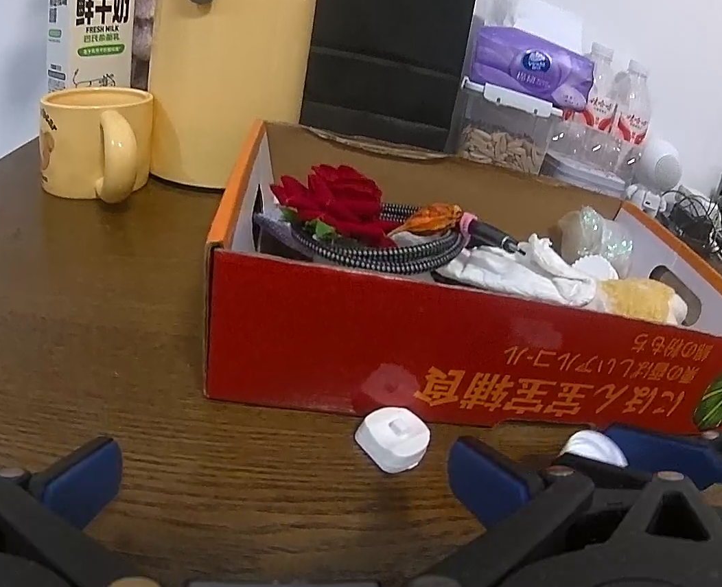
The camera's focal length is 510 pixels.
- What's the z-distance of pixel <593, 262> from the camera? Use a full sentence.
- Pixel <593, 262> appears at a camera distance of 35.6 cm.
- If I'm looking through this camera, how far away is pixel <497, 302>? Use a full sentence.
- The camera's distance to pixel <497, 302> comes out to 18.6 cm.
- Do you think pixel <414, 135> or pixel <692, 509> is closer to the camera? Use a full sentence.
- Between pixel <414, 135> and pixel <692, 509>, the one that comes first in depth is pixel <692, 509>.
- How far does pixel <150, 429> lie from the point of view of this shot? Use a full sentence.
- The picture puts pixel <150, 429> at a depth of 18.4 cm.
